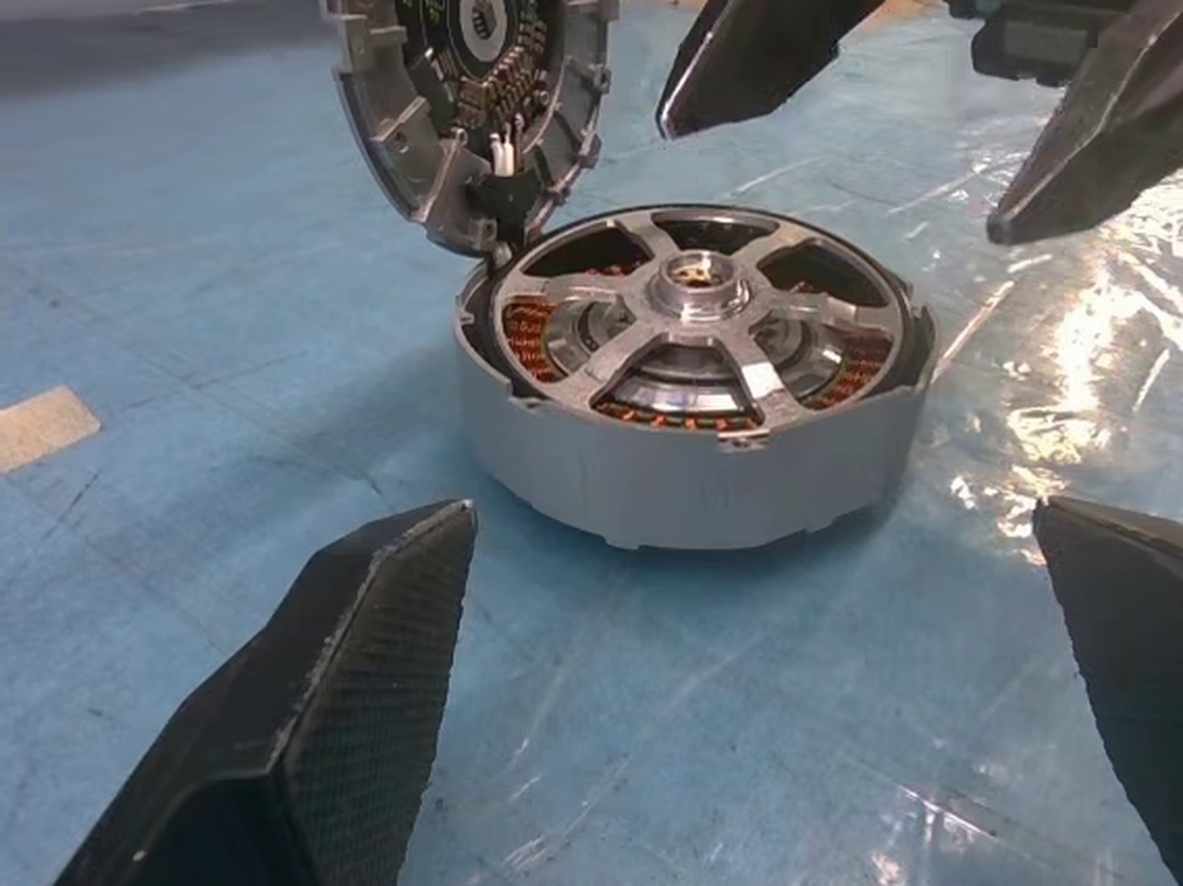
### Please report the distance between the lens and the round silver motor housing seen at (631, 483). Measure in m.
Looks like 0.128 metres.

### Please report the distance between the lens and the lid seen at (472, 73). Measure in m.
Looks like 0.157 metres.

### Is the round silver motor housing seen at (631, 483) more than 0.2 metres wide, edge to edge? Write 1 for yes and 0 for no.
0

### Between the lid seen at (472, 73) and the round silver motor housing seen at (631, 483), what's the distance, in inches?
I'd say 3.5 inches.

